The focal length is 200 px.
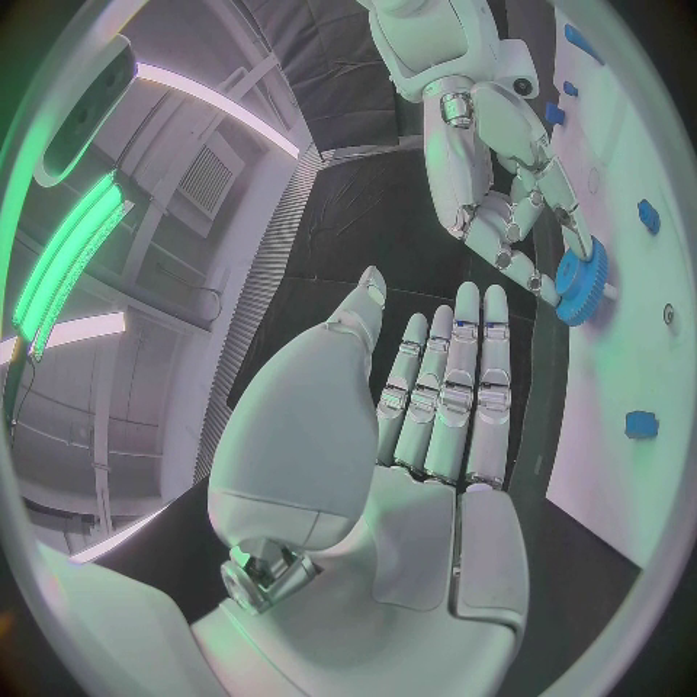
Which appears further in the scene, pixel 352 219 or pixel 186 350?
pixel 186 350

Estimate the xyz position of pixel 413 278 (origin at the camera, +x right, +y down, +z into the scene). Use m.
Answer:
(0.253, -0.237, 0.748)

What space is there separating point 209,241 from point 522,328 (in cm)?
241.5

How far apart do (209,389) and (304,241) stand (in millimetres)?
1155

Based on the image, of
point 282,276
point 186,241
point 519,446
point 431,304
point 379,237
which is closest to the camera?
point 519,446

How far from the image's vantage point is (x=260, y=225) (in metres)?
1.482

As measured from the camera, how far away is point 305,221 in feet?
3.794

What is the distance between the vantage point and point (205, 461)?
3.738 feet

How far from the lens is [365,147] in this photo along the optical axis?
3.587ft

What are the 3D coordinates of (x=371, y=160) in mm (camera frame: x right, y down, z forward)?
(131, -981, 1028)

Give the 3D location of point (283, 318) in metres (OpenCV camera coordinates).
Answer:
(-0.362, -0.140, 1.020)

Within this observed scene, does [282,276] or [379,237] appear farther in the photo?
[282,276]

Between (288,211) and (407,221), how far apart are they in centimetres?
97.4

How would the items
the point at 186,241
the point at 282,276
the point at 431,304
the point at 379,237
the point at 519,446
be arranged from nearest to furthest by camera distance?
the point at 519,446
the point at 431,304
the point at 379,237
the point at 282,276
the point at 186,241

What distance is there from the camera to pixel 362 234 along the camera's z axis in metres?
0.910

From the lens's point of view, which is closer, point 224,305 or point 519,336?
point 519,336

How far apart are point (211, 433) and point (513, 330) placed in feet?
5.810

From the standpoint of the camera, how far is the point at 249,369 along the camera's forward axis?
40.76 inches

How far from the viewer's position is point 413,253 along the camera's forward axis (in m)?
0.765

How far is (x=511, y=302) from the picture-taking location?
54.8cm

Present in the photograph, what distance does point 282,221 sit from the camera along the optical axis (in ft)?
4.319

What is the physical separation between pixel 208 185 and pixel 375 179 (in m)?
1.635

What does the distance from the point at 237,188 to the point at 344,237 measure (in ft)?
5.465
